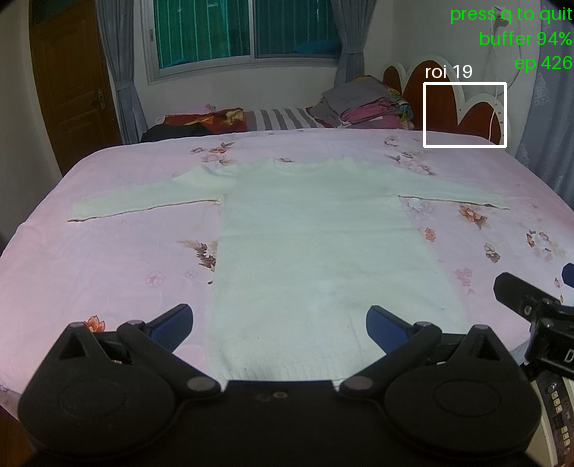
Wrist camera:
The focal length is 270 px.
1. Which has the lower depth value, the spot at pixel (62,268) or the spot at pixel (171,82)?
the spot at pixel (62,268)
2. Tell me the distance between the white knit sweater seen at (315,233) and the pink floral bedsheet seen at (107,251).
roughly 38.5 cm
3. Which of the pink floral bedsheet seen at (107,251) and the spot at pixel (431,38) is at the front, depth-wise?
the pink floral bedsheet seen at (107,251)
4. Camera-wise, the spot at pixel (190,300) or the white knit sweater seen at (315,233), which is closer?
the spot at pixel (190,300)
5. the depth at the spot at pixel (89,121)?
roughly 175.0 cm
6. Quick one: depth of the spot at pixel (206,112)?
roughly 193.9 cm
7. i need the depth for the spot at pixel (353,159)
roughly 68.3 cm
